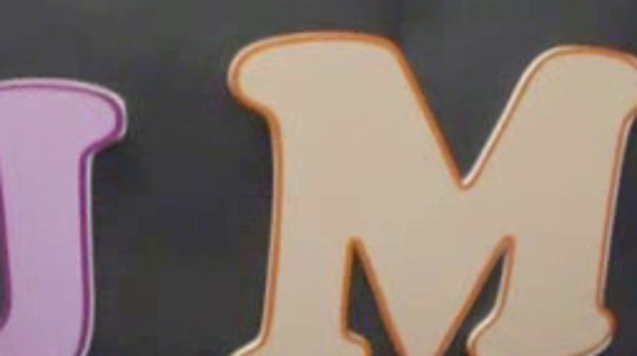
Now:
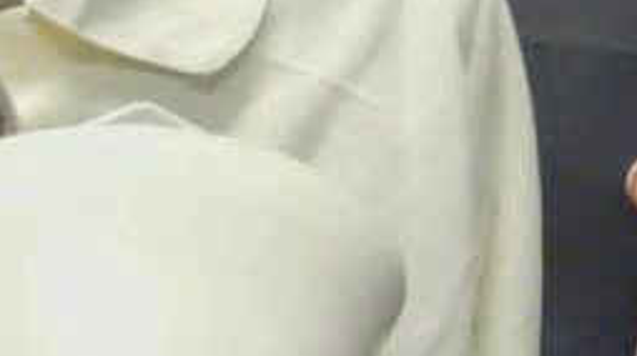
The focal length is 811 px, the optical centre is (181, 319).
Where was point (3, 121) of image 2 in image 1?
out of view
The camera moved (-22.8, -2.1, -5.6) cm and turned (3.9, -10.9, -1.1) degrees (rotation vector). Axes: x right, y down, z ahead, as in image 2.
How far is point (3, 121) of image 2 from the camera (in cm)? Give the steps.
Same point in image 1: out of view, so can't triangulate
Depth by eye ≈ 26.4 cm
